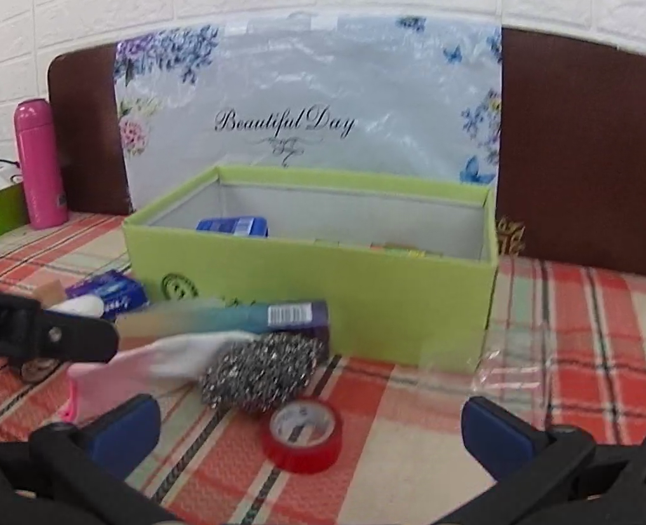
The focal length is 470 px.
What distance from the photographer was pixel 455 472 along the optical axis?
9.34 inches

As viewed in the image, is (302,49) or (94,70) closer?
(302,49)

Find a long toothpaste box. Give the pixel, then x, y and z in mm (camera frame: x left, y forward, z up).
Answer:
(237, 316), at (55, 301, -35)

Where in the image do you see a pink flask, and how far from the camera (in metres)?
(40, 164), 0.592 metres

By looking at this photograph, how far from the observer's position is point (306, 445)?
23.8 cm

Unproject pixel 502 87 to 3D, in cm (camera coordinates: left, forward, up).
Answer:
(-18.0, 42.7, 17.6)

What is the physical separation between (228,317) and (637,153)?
0.425 metres

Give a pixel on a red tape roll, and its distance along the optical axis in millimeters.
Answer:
(302, 434), 245 millimeters

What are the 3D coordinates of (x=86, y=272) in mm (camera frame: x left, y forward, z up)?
(253, 462, -9)

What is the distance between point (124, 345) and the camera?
28.9cm

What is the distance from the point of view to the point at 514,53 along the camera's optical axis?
0.410 m

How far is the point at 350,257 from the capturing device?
11.68 inches

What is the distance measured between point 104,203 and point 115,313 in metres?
0.383

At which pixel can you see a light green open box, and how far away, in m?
(307, 278), 0.314 m

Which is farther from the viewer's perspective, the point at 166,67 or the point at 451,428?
the point at 166,67

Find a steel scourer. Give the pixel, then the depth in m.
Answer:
(260, 370), 0.256 m

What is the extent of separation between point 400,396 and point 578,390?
0.130m

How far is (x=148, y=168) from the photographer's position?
0.601m

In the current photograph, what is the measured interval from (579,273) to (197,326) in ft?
1.207

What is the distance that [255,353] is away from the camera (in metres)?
0.267

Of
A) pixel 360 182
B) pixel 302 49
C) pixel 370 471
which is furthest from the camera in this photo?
pixel 302 49

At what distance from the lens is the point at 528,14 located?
1.334 feet
